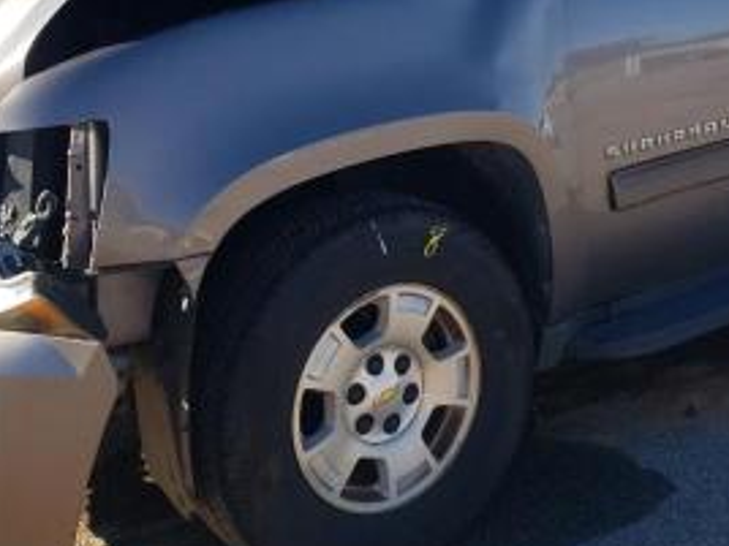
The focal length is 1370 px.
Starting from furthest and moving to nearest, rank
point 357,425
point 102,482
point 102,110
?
point 102,482 > point 357,425 > point 102,110

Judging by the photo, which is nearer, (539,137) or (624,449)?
(539,137)

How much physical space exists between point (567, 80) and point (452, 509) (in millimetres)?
1041

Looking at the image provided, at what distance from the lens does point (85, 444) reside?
2616mm

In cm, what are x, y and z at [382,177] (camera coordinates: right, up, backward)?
(4, 22, -316)

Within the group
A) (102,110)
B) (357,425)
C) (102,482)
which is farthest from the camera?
(102,482)

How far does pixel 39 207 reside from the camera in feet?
8.81

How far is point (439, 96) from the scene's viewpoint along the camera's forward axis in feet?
9.86

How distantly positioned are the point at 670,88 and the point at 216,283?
50.9 inches

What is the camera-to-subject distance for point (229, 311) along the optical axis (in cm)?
281

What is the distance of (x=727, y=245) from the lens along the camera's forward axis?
3.75 m

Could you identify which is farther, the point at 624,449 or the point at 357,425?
the point at 624,449

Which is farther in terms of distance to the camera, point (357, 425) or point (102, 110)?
point (357, 425)

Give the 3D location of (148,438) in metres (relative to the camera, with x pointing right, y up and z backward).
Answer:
(-0.45, -0.34, -2.93)

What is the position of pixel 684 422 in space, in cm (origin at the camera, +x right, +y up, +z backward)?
(93, -43, -397)

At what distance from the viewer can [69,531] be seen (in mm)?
2691

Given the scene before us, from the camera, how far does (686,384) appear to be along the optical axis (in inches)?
166

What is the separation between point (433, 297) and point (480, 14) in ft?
2.14

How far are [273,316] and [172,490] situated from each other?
438 millimetres

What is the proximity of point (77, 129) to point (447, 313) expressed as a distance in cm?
97

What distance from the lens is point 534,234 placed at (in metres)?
3.31

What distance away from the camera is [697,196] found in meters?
3.56

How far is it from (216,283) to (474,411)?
0.73m
